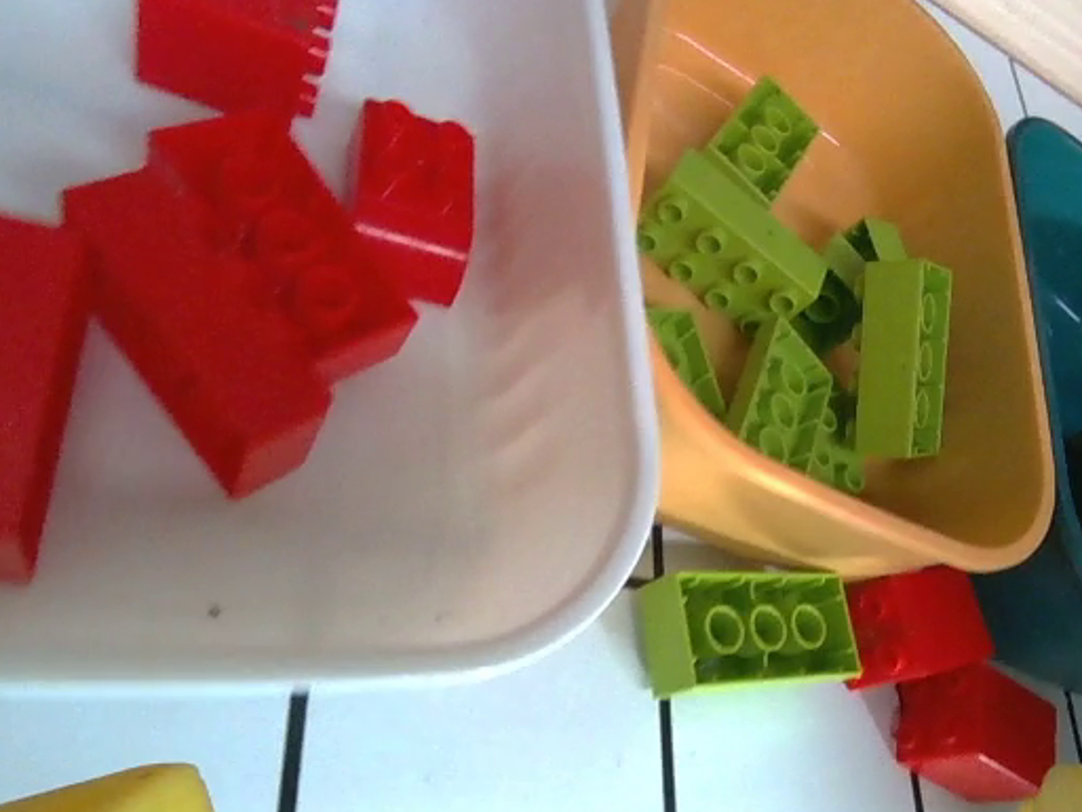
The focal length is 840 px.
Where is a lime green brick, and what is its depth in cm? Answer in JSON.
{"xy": [707, 233], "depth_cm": 27.1}
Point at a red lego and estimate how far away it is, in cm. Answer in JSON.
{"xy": [13, 287], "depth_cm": 15.1}
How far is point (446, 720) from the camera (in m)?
0.20
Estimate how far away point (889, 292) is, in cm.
27.4
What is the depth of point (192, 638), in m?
0.18
